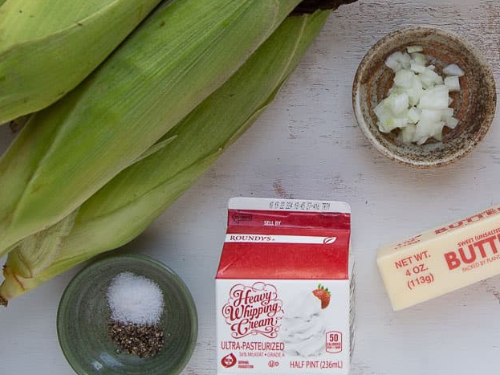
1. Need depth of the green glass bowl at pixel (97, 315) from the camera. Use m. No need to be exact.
0.53 m
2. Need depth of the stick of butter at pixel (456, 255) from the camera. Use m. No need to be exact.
0.52 m
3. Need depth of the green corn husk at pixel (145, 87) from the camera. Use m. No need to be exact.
0.45 m
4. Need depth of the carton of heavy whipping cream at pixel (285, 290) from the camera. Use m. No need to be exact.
0.48 m
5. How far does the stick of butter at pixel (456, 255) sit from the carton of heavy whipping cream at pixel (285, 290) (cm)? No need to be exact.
10 cm
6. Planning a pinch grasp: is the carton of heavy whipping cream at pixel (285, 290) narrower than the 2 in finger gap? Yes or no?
no
